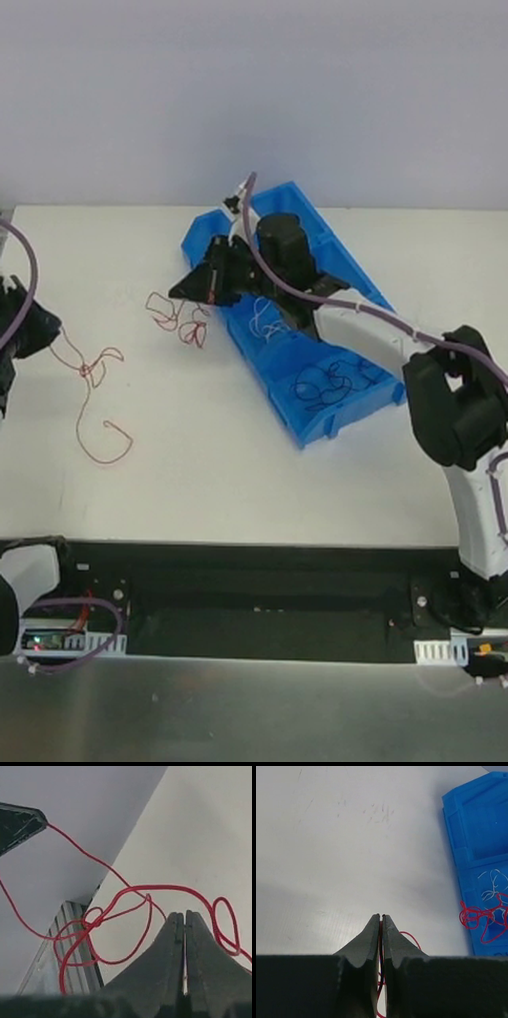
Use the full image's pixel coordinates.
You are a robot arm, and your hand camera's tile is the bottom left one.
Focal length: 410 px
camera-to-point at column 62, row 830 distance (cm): 64.8
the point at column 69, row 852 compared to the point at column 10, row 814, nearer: point at column 10, row 814
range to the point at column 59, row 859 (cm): 68.4
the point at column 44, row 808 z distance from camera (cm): 61.5
